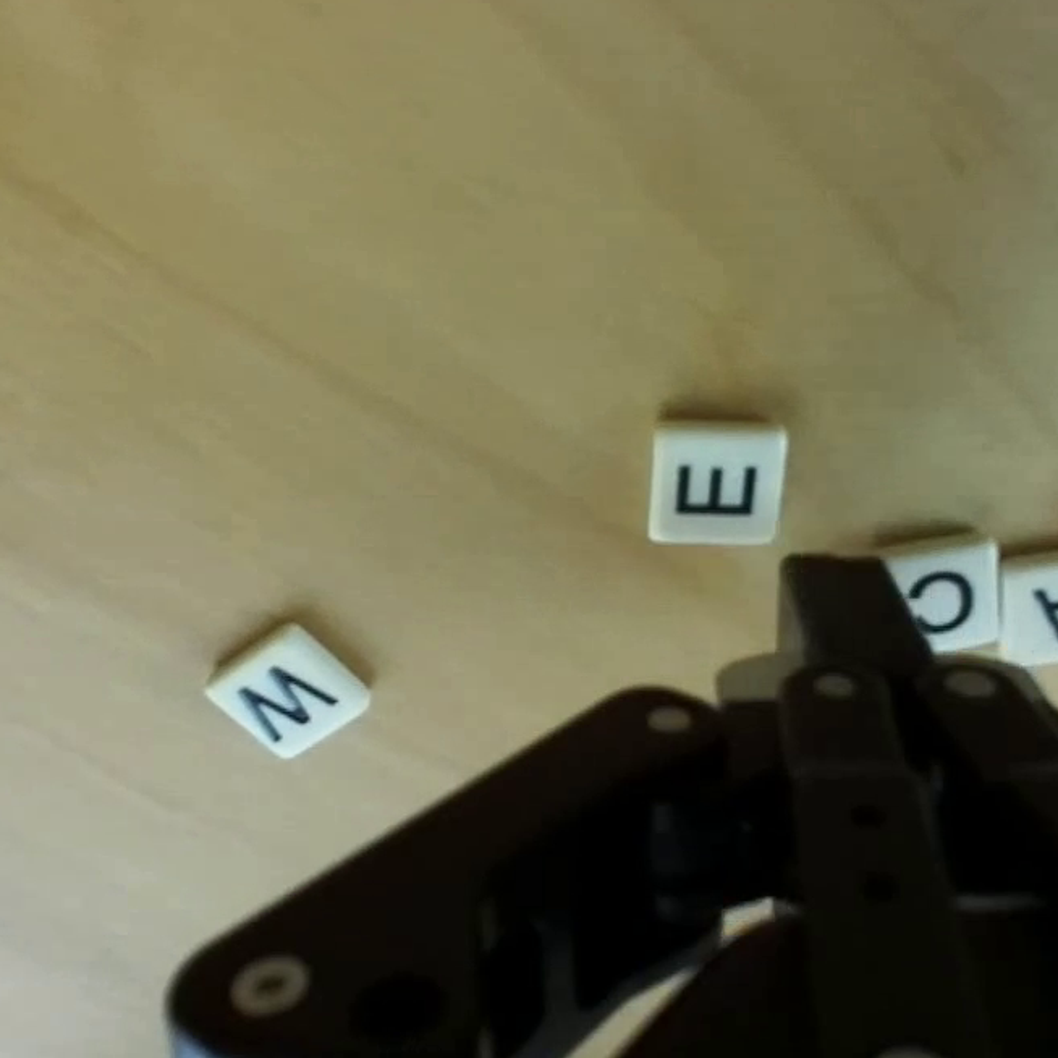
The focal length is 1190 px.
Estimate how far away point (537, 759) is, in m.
0.11
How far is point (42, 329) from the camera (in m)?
0.16
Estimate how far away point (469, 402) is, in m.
0.17
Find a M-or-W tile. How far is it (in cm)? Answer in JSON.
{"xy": [290, 694], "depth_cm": 18.4}
